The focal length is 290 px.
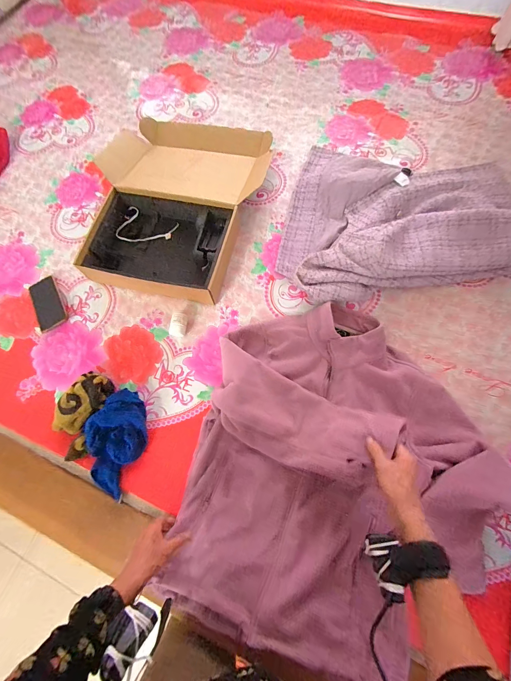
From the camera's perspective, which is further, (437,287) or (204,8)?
(204,8)

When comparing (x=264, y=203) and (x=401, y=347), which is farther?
(x=264, y=203)

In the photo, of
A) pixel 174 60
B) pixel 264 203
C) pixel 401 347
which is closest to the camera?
pixel 401 347

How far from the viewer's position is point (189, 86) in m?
0.976

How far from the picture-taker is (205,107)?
951 millimetres

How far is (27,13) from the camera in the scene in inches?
43.50

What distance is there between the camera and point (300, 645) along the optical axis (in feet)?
1.565

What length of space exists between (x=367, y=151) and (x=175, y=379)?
0.845m

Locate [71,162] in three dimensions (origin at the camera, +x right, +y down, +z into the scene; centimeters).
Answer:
(-56.6, -54.8, 89.6)

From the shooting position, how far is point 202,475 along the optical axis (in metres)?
0.593

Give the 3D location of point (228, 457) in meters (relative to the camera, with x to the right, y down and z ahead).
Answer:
(-0.056, 0.246, 0.609)

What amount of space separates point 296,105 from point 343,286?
684 millimetres

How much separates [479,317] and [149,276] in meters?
0.830

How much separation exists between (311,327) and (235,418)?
0.268 metres

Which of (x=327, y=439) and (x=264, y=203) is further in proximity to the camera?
(x=264, y=203)

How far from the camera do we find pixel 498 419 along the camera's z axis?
608 mm

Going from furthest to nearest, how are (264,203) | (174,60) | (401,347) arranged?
1. (174,60)
2. (264,203)
3. (401,347)

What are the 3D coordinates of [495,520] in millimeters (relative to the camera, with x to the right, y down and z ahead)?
(458, 345, 557)

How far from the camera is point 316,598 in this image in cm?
50.1

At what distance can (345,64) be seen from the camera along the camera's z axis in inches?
37.71

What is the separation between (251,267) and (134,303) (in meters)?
0.317

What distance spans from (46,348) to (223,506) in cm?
57.4

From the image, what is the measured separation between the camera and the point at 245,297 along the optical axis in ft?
2.429
